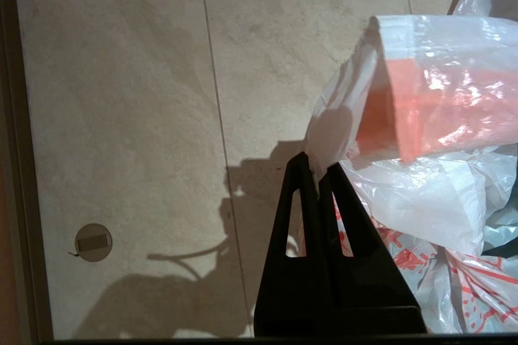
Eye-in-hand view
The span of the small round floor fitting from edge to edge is 5.9 centimetres.
